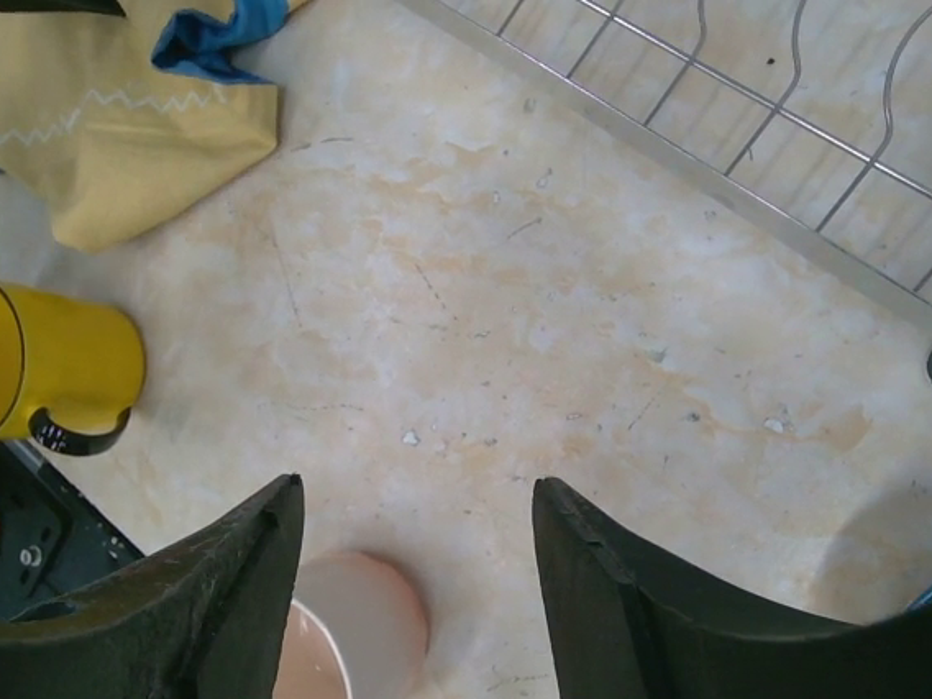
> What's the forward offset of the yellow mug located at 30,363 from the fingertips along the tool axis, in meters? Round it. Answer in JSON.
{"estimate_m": 0.14}
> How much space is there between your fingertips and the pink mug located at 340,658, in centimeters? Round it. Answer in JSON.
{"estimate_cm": 13}
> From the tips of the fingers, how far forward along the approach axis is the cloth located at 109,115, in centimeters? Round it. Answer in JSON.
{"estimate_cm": 31}
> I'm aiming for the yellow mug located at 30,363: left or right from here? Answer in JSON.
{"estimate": "left"}
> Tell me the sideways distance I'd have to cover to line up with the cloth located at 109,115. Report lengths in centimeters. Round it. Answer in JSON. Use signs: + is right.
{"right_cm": -20}
